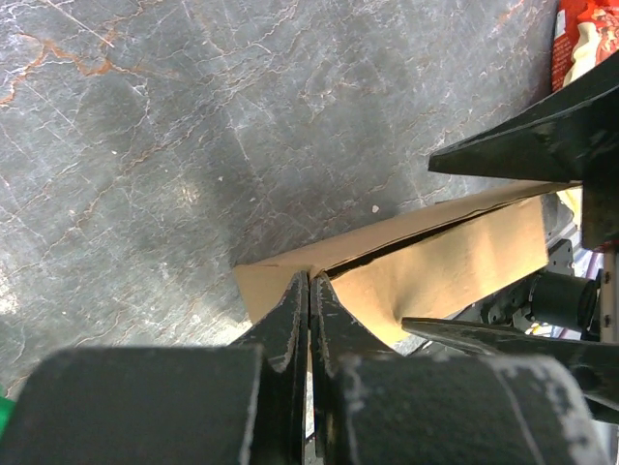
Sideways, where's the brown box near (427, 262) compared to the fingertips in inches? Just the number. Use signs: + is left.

-2.3

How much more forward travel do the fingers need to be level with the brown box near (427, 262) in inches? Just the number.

1.3

